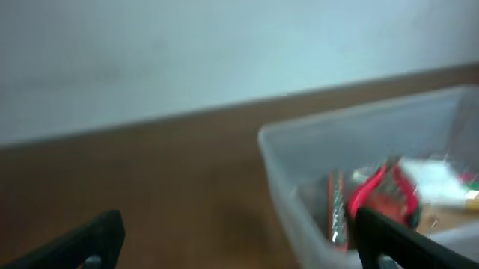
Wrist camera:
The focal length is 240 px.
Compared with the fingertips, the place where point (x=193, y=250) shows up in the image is lower.
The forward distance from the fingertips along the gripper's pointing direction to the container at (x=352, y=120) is 22.3 cm.
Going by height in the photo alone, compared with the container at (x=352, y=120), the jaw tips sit lower.
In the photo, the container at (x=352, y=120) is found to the right of the gripper.
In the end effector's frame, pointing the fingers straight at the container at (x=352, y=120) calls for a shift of 14.6 cm right and 5.0 cm down.
